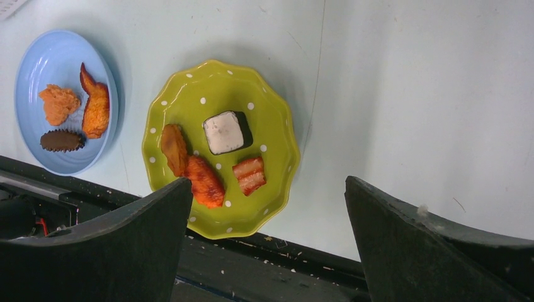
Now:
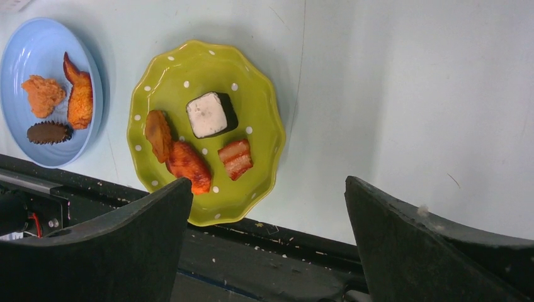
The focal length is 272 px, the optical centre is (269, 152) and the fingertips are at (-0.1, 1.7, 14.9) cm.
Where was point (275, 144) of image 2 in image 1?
[289, 163]
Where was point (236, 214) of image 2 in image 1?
[248, 228]
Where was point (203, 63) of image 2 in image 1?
[220, 81]
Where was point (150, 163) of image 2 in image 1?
[164, 175]
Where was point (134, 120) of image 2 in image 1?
[150, 133]
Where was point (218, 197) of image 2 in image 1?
[230, 211]
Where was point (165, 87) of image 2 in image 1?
[181, 102]
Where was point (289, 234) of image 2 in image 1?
[298, 249]
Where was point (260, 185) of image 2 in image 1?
[273, 202]
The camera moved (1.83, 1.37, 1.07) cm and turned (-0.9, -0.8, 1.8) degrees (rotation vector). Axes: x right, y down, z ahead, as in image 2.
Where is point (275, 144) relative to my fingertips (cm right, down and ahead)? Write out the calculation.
Match in image 1: (289, 163)
Lens distortion: small
With the camera's turn undone = (289, 163) rotated by (0.9, 0.8, -1.8) degrees = (293, 158)
Parallax in x = 293 - 275 = 18 px
Pixels from centre = 293 - 269 = 24 px
Depth = (focal length · move right - pixels from centre · move ahead) / parallax = (272 · 1.83 - 24 · 1.07) / 18 = (497.76 - 25.68) / 18 = 472.08 / 18 = 26.2 cm
Right of the camera = (x - centre x) · depth / focal length = (275 - 269) · 26.2 / 272 = 0.6 cm
Down from the camera = (y - centre y) · depth / focal length = (144 - 152) · 26.2 / 272 = -0.8 cm
Offset = (right, down, depth) - fingertips = (0.6, -0.8, 26.2) - (-0.1, 1.7, 14.9) = (0.7, -2.5, 11.3) cm
Between the fingers? no
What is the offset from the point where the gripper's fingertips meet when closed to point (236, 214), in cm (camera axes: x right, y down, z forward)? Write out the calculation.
Match in image 1: (248, 228)
Lens distortion: small
With the camera's turn undone = (248, 228) rotated by (0.9, 0.8, -1.8) degrees = (254, 224)
Parallax in x = 254 - 236 = 18 px
Pixels from centre = 254 - 269 = -15 px
Depth = (focal length · move right - pixels from centre · move ahead) / parallax = (272 · 1.83 - (-15) · 1.07) / 18 = (497.76 - (-16.05)) / 18 = 513.81 / 18 = 28.5 cm
Right of the camera = (x - centre x) · depth / focal length = (236 - 269) · 28.5 / 272 = -3.5 cm
Down from the camera = (y - centre y) · depth / focal length = (214 - 152) · 28.5 / 272 = 6.5 cm
Offset = (right, down, depth) - fingertips = (-3.5, 6.5, 28.5) - (-0.1, 1.7, 14.9) = (-3.4, 4.8, 13.6) cm
Between the fingers? no
